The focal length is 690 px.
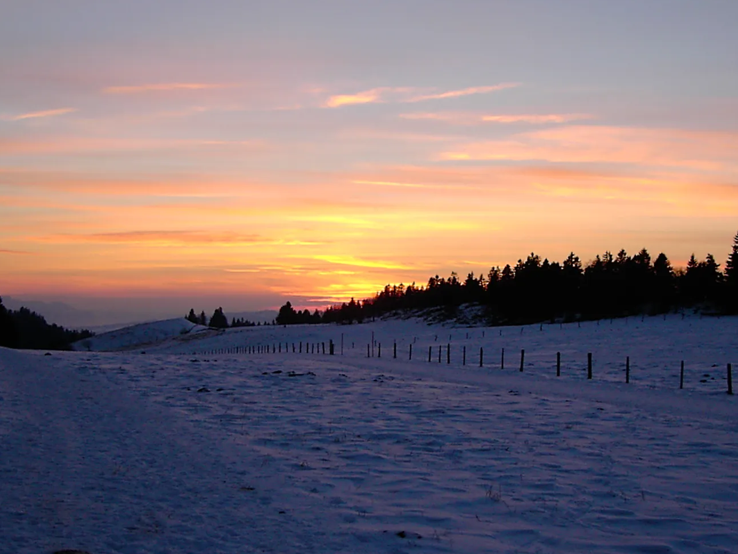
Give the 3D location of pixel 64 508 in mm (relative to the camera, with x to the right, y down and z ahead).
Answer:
(-3844, 2938, 8876)

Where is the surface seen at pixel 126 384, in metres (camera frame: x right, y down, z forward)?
(-8.53, 3.85, 24.84)

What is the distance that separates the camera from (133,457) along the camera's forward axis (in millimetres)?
12019

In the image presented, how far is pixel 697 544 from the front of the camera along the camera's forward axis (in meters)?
8.26

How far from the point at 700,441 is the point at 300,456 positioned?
8.88 m

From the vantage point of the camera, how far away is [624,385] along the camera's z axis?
1105 inches

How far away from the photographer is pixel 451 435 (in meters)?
15.6

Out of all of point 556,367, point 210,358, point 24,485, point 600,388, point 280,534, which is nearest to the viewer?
point 280,534

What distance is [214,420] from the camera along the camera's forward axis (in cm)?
1699

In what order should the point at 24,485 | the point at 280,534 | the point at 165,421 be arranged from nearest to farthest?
the point at 280,534 < the point at 24,485 < the point at 165,421

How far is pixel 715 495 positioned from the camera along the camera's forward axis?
10.5 meters

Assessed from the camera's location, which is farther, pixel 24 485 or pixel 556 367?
pixel 556 367

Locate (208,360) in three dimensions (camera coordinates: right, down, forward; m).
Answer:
(-9.10, 4.85, 39.89)

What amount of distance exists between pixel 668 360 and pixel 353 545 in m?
40.9

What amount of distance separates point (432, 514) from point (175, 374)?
2235 centimetres

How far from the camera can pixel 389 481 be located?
11266mm

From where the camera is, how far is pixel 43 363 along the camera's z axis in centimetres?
3485

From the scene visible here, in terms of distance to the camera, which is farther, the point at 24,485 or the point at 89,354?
the point at 89,354

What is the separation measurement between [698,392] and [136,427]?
66.7 ft

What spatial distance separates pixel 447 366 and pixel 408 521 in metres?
30.8

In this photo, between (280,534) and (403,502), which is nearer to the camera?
(280,534)

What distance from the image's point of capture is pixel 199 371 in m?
31.6

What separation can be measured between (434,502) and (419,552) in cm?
227
